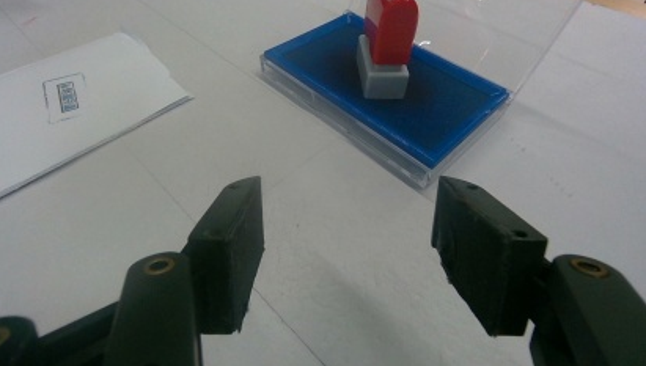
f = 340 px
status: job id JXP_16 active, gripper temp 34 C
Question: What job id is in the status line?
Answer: The job id is JXP_16.

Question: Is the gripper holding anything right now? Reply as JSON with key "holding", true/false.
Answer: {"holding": false}

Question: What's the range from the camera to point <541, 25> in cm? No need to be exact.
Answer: 29 cm

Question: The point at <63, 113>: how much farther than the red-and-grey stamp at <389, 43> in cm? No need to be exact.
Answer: 3 cm

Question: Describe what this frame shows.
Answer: An open black gripper faces a white surface with a red-and-grey stamp sitting on a blue ink pad in a clear case, and white paper with a small stamped mark to the left.

